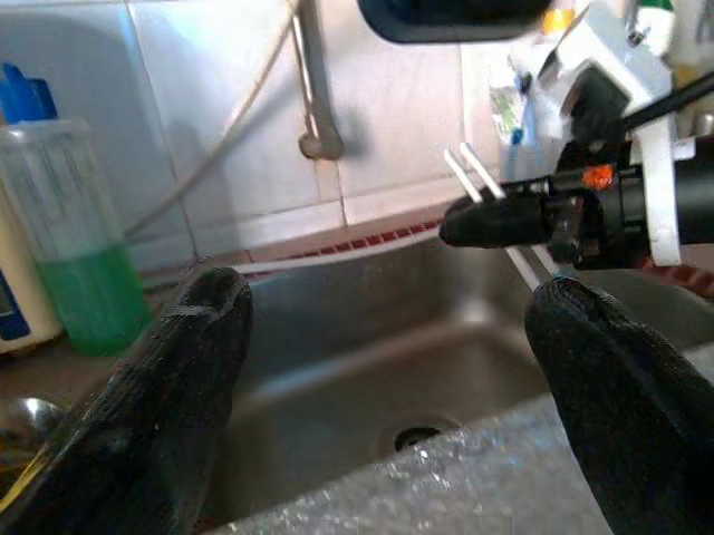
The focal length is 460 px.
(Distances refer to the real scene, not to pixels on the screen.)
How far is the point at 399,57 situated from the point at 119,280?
0.425 metres

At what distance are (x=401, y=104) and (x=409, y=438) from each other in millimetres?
409

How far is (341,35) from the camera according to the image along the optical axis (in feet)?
1.729

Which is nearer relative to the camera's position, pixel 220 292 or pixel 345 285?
pixel 220 292

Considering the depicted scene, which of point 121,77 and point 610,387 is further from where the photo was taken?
point 121,77

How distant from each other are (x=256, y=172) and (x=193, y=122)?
0.088 metres

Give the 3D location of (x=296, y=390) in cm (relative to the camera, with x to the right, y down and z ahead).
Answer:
(-7.5, 14.4, 52.3)

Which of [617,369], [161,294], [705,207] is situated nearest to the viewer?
[617,369]

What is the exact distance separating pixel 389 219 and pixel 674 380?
1.805 feet

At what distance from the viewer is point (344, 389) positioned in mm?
531

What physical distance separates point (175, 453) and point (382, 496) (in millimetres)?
135

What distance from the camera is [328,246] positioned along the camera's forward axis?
1.758 feet

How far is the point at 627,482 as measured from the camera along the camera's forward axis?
0.068m

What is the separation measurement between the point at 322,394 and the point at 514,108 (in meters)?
0.407

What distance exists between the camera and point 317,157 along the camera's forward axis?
0.543m

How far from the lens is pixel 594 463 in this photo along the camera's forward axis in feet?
0.252

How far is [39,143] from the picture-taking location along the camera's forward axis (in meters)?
0.295

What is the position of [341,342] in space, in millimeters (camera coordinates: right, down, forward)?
(-23, 92, 546)

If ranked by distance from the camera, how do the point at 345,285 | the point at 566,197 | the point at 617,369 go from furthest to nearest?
the point at 345,285, the point at 566,197, the point at 617,369

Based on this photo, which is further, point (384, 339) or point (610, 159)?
point (384, 339)

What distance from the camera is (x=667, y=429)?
0.061 metres

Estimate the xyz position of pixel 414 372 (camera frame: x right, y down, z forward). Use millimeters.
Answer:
(66, 129, 547)

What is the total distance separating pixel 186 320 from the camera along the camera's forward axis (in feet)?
0.244
